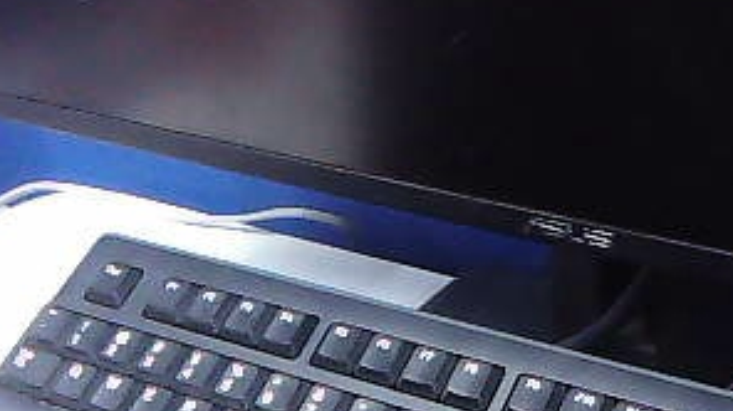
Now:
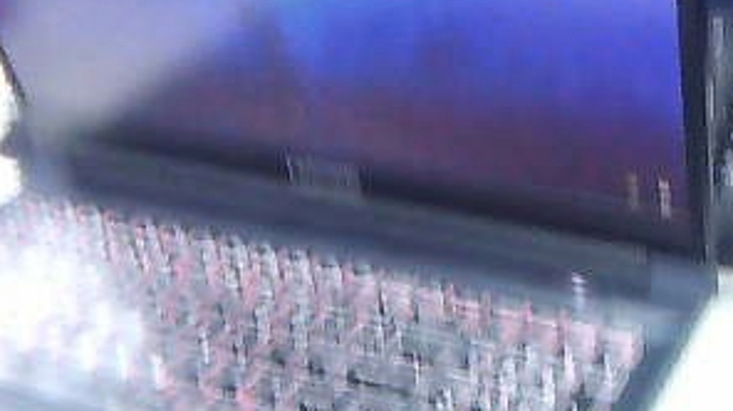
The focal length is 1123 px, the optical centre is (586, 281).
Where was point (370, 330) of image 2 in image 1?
out of view
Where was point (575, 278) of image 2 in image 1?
out of view
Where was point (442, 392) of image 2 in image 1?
out of view
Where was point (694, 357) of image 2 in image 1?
out of view
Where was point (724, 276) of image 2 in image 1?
out of view
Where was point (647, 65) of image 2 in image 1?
out of view
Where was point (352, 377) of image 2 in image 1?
out of view
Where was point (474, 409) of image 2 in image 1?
out of view
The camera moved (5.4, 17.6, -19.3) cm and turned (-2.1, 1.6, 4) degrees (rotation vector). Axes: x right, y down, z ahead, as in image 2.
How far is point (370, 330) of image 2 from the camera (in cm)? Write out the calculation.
In image 1: out of view, so can't triangulate
Depth: about 44.9 cm
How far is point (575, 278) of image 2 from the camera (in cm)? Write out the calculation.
In image 1: out of view, so can't triangulate
Depth: about 46.1 cm
